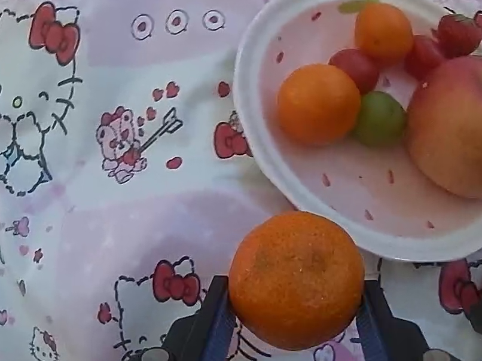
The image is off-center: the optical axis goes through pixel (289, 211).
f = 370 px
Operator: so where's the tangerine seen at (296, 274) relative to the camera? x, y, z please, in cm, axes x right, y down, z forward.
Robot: (0.1, 2.2, 10.1)
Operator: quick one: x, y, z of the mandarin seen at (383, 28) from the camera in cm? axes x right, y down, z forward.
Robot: (5.5, -10.2, 20.5)
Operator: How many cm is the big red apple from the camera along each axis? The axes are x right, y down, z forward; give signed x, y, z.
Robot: (8.7, -3.2, 16.2)
